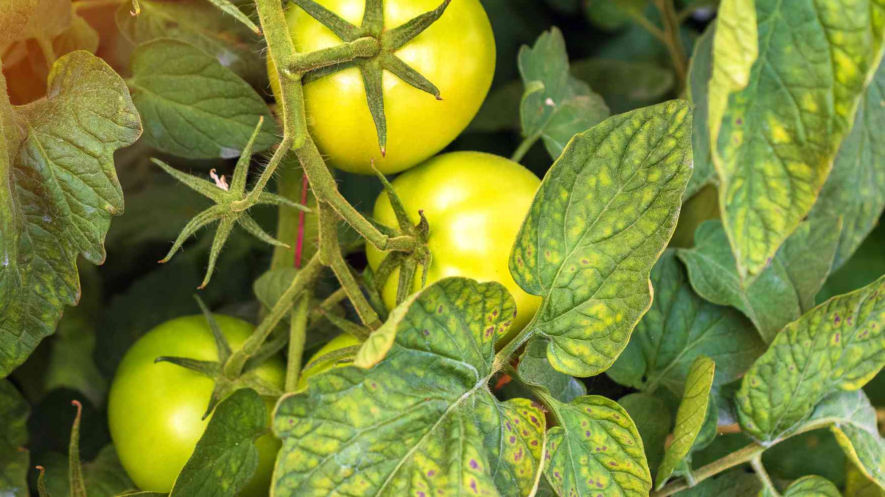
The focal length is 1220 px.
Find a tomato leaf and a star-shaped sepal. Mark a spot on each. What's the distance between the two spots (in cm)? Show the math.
Tomato leaf: at (603, 231), depth ≈ 32.9 cm
Star-shaped sepal: at (364, 44), depth ≈ 32.7 cm
Offset in the image plane ≈ 8.2 cm
Depth offset = 32.9 − 32.7 = 0.2 cm
Distance = √(offset in the image plane² + depth offset²) = √(8.2² + 0.2²) = 8.2 cm
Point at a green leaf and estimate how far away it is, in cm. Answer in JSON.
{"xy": [43, 242], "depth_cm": 34.2}
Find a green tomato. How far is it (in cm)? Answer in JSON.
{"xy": [426, 55], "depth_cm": 34.1}
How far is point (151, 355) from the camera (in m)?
0.40
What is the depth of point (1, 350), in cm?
34.2
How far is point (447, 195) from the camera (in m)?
0.36
